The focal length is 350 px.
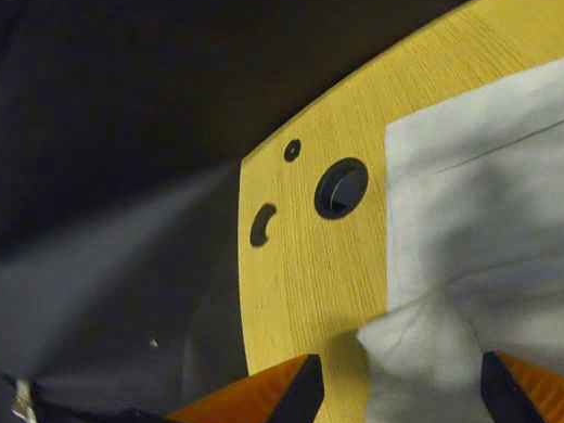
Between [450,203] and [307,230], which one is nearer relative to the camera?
[450,203]

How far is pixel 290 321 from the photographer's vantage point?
0.260m

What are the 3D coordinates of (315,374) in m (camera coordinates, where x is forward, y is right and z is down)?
(0.140, 0.009, 0.082)

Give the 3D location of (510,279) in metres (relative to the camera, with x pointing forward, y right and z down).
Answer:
(0.139, 0.109, 0.040)

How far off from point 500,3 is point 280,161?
0.275 metres

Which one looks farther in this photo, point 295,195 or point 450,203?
point 295,195

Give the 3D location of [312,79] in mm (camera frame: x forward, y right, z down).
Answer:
(318, 23, -145)

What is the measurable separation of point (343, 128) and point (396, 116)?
5.6 cm

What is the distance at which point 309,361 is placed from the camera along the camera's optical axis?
0.141 m

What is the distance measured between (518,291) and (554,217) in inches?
1.86

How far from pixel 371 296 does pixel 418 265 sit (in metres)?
0.041

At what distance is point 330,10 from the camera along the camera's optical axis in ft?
0.800

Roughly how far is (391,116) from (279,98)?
12.7cm

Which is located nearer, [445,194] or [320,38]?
[445,194]

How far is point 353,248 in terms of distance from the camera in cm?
23.5

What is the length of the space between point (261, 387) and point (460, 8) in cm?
35.9

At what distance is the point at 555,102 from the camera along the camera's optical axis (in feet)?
0.486

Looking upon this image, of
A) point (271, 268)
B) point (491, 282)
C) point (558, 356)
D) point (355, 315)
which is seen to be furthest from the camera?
point (271, 268)

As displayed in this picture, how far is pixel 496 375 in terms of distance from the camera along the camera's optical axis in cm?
10.7

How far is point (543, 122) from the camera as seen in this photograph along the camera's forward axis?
0.152 meters

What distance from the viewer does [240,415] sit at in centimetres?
9.6

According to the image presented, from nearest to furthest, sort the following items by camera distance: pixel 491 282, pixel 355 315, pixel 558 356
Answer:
1. pixel 558 356
2. pixel 491 282
3. pixel 355 315

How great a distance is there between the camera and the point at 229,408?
0.102 metres
